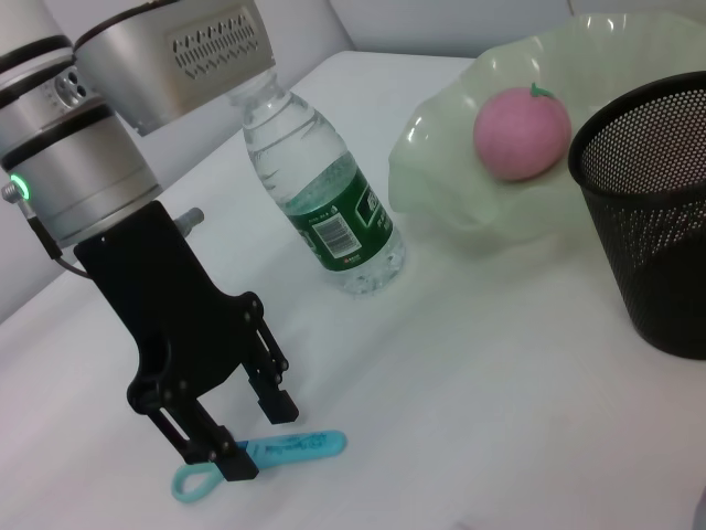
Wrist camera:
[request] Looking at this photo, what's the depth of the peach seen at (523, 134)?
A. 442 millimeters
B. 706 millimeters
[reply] A
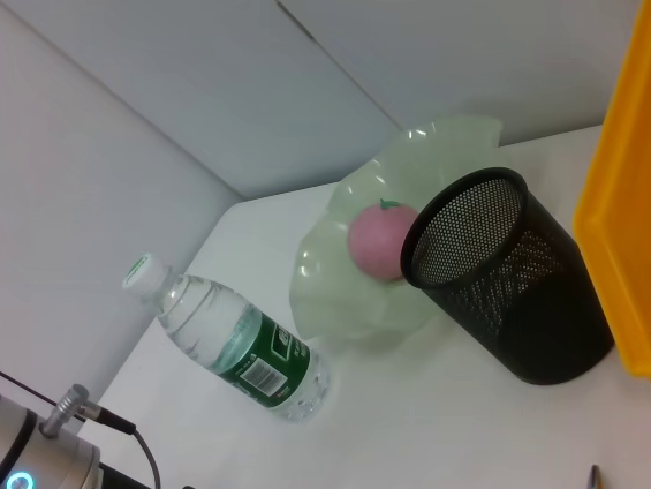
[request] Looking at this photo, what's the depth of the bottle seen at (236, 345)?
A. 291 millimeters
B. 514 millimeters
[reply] B
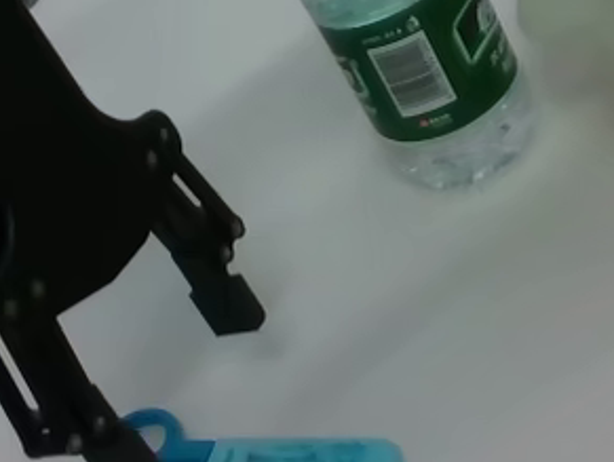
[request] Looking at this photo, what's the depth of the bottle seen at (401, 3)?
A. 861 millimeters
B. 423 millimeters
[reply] B
